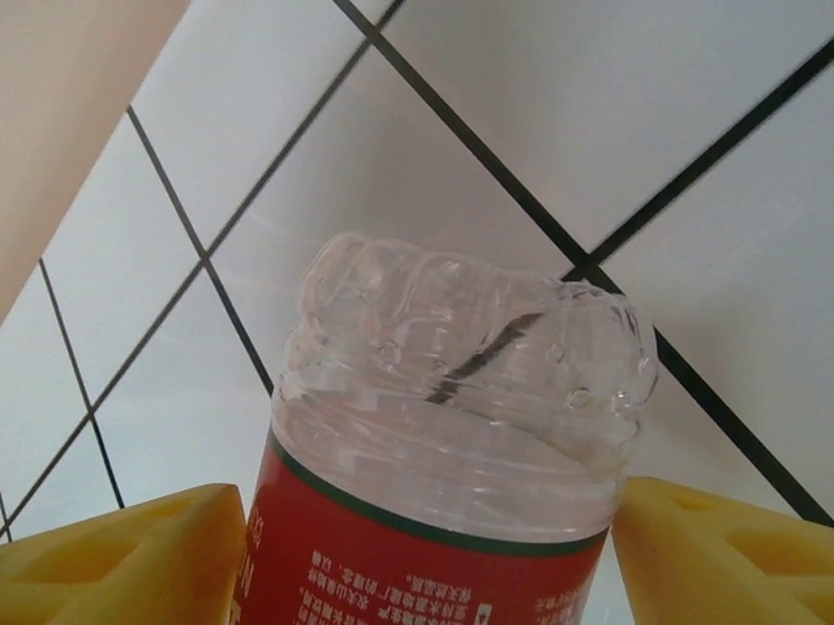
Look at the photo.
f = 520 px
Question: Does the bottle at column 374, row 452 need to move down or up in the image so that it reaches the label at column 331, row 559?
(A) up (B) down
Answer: (B)

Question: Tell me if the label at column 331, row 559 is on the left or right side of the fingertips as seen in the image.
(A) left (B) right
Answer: (A)

